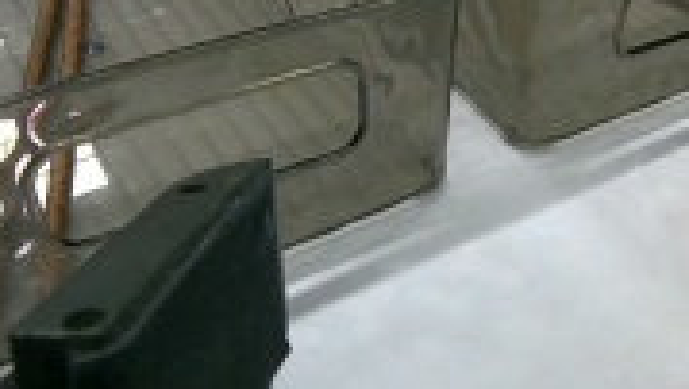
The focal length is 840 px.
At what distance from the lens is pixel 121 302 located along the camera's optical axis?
0.073 metres

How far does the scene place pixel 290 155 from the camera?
0.287 meters

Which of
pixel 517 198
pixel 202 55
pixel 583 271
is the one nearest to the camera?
pixel 202 55

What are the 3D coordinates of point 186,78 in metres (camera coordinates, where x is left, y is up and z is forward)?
(0.035, 0.027, 0.203)

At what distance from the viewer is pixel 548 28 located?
25.4 centimetres

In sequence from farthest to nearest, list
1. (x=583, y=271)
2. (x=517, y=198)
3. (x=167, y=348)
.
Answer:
(x=517, y=198) > (x=583, y=271) > (x=167, y=348)

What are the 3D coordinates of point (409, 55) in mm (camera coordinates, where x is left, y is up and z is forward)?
(-19, 38, 231)

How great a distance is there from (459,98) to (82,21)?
0.149 meters

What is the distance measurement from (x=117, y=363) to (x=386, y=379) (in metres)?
0.160

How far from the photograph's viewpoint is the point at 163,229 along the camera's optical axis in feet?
0.286

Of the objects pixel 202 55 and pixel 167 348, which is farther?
pixel 202 55

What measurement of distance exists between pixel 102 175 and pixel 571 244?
0.149 meters

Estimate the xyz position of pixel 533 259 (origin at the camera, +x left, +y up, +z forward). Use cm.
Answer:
(-5.8, -2.0, 25.1)

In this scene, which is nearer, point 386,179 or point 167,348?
point 167,348

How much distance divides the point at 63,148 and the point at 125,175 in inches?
3.27

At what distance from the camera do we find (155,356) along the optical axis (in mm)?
74

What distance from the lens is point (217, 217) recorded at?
89 millimetres

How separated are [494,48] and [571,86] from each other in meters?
0.029

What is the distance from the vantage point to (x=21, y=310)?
0.727 ft

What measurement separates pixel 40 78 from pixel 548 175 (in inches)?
7.10

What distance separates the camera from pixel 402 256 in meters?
0.255

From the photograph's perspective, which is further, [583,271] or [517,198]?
[517,198]

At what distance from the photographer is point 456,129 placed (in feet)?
0.985
